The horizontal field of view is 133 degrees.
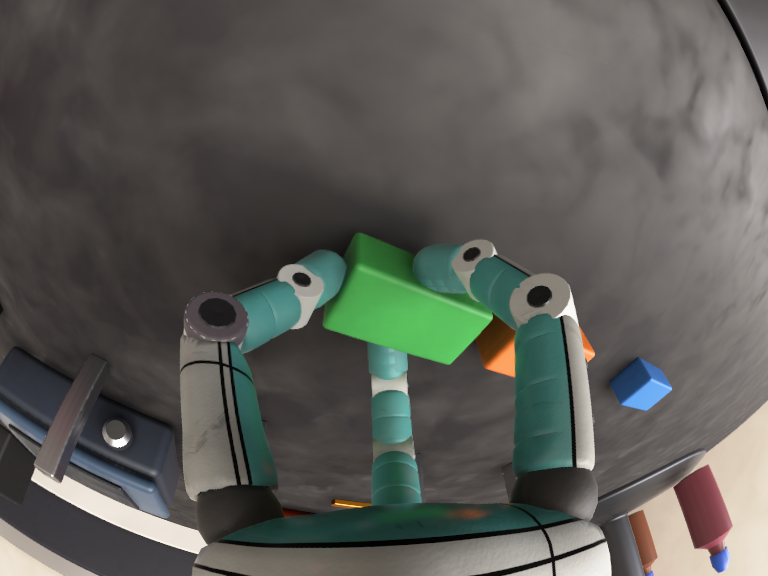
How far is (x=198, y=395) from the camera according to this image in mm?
52

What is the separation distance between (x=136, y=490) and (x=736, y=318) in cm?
50.6

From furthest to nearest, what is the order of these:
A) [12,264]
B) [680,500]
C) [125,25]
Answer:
[680,500] > [12,264] > [125,25]

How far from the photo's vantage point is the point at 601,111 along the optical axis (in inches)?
3.49

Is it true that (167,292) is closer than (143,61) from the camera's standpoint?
No

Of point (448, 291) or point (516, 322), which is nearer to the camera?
point (516, 322)

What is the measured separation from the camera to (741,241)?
122 mm

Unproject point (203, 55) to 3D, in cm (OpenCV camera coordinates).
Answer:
(-5.6, -7.3, 7.5)

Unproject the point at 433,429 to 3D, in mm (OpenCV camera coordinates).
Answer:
(34, 98, 213)

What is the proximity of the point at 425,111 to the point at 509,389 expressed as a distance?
0.538ft

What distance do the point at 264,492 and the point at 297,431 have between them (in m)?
0.180

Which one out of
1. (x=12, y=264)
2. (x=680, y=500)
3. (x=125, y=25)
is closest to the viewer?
(x=125, y=25)

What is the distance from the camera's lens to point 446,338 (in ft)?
0.390

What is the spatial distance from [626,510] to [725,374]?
2.238 ft

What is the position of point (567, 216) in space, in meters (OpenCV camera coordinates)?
(0.073, -0.028, 0.116)

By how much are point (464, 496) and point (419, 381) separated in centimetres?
26.8

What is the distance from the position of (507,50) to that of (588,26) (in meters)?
0.034

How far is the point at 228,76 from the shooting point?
80 millimetres

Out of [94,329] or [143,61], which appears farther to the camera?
[94,329]

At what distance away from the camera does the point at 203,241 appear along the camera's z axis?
116 mm

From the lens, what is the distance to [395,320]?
0.367ft

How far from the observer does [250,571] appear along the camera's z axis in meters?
0.027

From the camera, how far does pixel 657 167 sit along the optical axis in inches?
3.94
